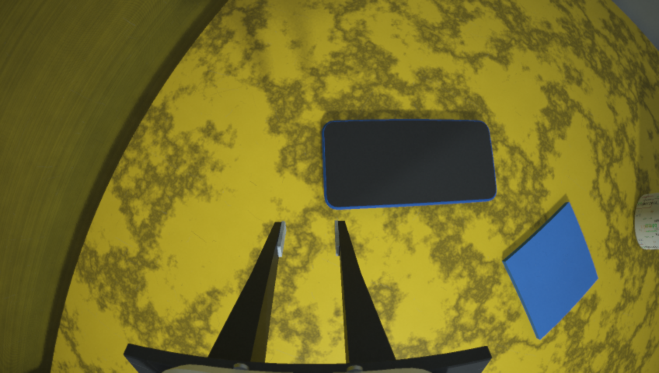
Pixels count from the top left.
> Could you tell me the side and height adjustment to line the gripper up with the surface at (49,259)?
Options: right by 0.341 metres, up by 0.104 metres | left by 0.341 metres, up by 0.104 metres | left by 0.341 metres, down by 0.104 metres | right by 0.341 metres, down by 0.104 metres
left by 0.341 metres, down by 0.104 metres
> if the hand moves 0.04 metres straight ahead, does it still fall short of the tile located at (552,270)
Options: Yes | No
No
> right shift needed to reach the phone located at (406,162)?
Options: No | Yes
Yes
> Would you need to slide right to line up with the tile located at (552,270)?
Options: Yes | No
Yes
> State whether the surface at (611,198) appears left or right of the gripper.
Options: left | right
right
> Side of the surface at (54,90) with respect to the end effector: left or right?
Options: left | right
left
